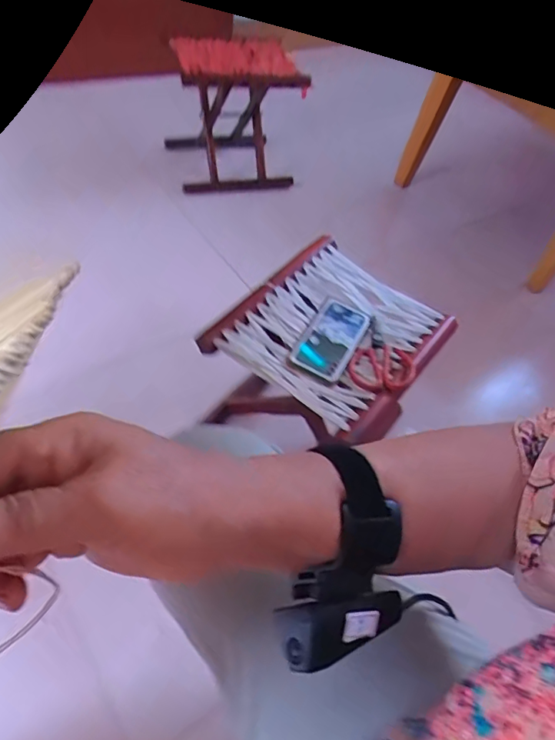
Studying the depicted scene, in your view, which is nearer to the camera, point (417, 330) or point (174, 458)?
point (174, 458)

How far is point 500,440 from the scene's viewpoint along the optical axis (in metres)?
0.306

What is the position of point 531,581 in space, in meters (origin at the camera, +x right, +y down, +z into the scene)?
(0.146, 0.122, 0.292)

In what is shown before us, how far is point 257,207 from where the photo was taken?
155.5 centimetres

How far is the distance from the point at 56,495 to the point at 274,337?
1.905ft

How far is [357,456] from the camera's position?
0.890ft

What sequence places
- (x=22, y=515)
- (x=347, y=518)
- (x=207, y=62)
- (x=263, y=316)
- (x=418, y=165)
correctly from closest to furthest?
(x=22, y=515)
(x=347, y=518)
(x=263, y=316)
(x=207, y=62)
(x=418, y=165)

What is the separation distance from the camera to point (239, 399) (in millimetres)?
940

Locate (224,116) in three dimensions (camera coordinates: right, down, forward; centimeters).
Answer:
(-15.9, -75.5, 151.4)

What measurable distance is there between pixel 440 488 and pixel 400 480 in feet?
0.077

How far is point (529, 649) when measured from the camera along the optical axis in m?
0.223

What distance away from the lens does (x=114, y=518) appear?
18.5 cm

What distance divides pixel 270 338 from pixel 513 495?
0.502 meters

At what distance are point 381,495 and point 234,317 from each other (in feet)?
1.699

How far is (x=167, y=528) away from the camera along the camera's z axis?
0.648 feet

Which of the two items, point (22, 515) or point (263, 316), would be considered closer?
point (22, 515)

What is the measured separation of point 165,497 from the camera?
0.196 metres

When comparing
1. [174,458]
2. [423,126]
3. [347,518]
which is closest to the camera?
[174,458]

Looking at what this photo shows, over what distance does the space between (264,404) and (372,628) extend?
635mm

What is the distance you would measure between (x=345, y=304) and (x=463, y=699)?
649 millimetres

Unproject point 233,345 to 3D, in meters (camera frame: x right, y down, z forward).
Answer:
(-0.062, -0.034, 0.713)

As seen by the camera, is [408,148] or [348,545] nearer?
[348,545]

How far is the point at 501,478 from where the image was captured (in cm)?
28.4
